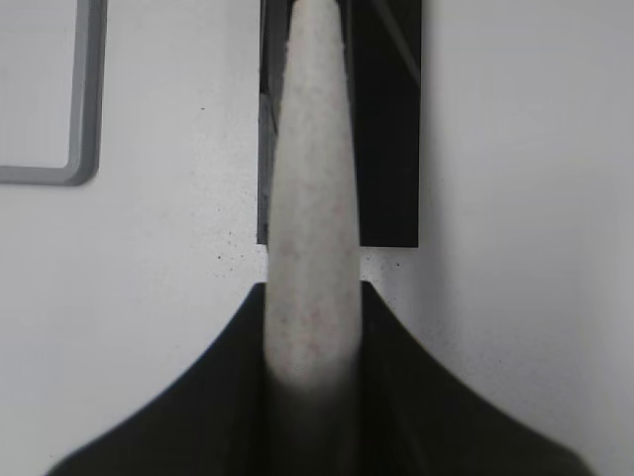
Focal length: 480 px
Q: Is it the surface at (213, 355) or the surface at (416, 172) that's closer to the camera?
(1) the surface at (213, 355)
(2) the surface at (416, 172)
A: 1
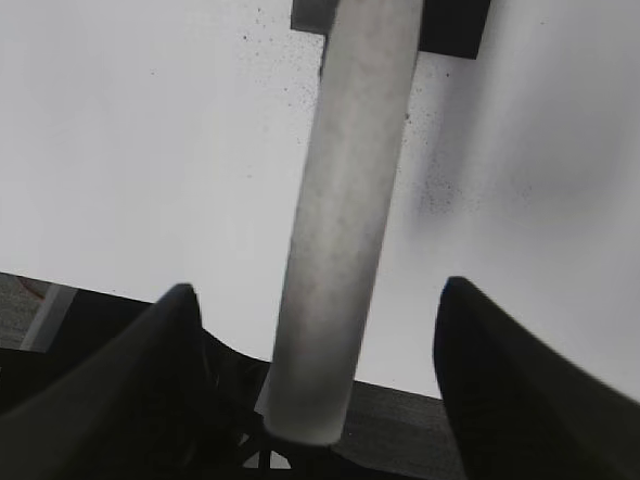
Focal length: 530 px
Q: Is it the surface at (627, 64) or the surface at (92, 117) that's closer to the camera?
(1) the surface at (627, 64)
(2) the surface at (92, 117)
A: 1
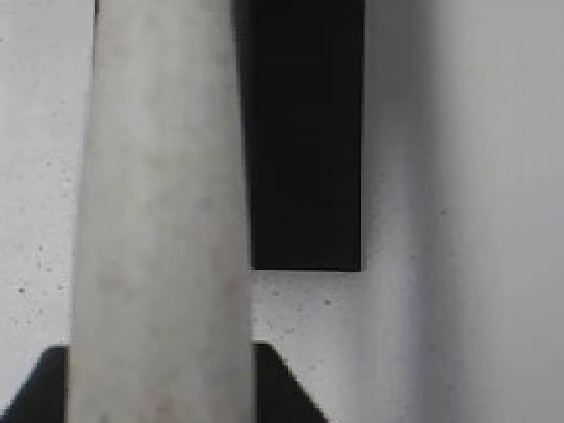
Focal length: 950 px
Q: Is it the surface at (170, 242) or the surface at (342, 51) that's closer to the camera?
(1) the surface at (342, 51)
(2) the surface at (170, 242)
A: 2
